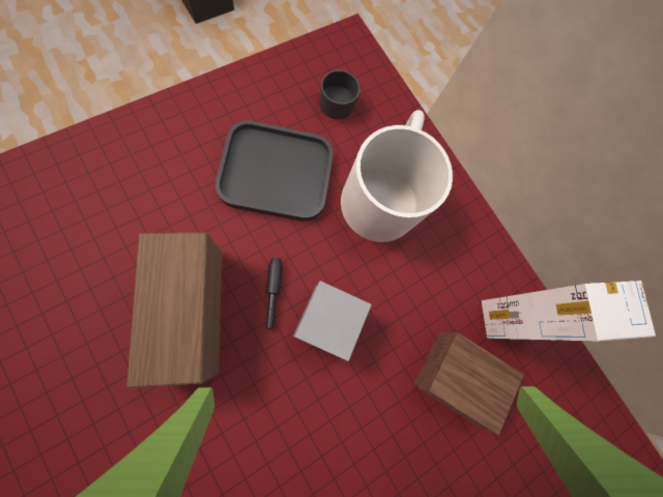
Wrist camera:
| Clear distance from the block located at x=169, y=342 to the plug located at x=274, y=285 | 3.8 cm |
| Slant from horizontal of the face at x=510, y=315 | 90° |
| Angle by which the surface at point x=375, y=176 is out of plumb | 90° |
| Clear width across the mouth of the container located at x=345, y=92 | 3.5 cm |
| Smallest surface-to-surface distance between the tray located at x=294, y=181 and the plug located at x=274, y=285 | 4.0 cm |
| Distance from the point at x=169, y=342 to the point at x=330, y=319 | 11.2 cm |
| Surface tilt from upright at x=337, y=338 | 90° |
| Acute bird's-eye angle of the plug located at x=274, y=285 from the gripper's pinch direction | 87° |
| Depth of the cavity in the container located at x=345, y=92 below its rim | 2.0 cm |
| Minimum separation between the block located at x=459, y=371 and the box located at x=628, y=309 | 1.9 cm |
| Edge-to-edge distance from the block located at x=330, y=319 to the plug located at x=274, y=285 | 1.8 cm |
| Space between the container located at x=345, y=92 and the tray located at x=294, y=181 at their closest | 2.9 cm |
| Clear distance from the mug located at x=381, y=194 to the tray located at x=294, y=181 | 1.5 cm |
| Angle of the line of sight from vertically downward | 15° |
